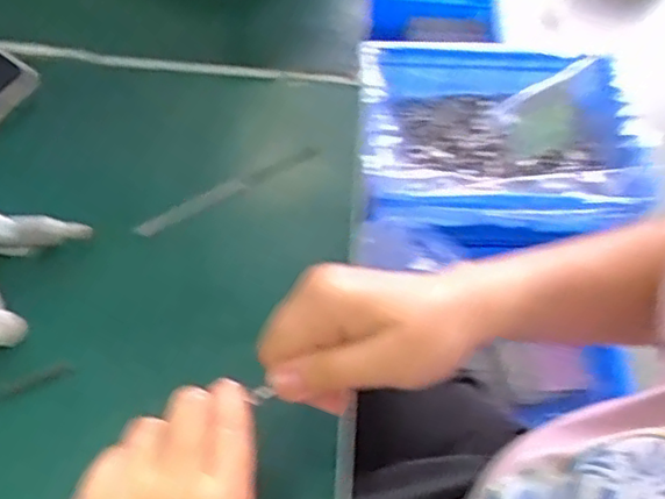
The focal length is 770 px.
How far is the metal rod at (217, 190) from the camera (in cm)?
52.4
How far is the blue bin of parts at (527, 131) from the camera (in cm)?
113.5
